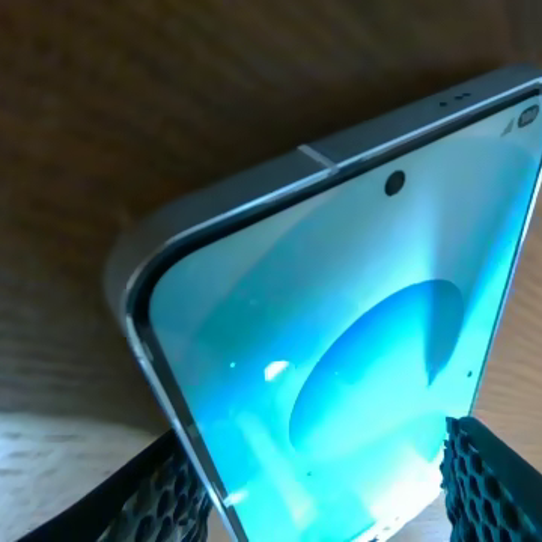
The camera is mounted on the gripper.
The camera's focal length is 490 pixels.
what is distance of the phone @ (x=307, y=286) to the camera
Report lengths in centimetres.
6.7
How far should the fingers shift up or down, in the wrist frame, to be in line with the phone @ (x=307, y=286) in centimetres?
4.1 up
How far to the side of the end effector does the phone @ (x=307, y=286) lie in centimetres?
0.1 left
